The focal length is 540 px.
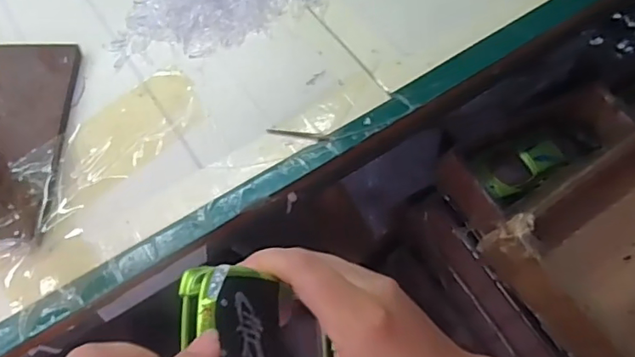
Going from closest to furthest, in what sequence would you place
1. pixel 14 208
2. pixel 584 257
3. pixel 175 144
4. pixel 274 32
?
pixel 14 208 < pixel 175 144 < pixel 274 32 < pixel 584 257

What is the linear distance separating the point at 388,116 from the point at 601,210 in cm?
19.0

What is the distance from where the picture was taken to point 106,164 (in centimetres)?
33.2

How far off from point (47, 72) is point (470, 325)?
0.434 metres

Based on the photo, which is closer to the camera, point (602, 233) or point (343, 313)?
point (343, 313)

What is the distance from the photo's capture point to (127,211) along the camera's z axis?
1.054 feet

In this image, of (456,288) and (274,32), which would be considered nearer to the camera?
(274,32)

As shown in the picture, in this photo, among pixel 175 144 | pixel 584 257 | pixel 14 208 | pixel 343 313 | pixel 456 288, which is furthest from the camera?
pixel 456 288

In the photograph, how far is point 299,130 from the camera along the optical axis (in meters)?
0.355

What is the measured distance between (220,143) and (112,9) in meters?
0.144

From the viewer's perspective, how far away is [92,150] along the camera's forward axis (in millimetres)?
333

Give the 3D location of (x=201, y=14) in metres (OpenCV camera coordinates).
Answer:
(-0.086, -0.121, 0.381)

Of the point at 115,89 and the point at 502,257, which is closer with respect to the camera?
the point at 115,89

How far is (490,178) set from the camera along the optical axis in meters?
0.480

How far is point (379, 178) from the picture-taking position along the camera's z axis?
866 millimetres

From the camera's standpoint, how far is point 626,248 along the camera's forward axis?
0.437 meters

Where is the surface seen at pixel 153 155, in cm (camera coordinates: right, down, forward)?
(-10.8, -1.5, 33.9)

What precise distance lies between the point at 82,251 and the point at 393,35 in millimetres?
260

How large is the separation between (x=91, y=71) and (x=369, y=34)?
20.2cm

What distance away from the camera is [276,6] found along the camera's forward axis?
39.6cm

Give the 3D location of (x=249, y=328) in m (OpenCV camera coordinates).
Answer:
(-0.028, 0.060, 0.217)

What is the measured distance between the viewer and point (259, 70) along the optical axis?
37.3 cm
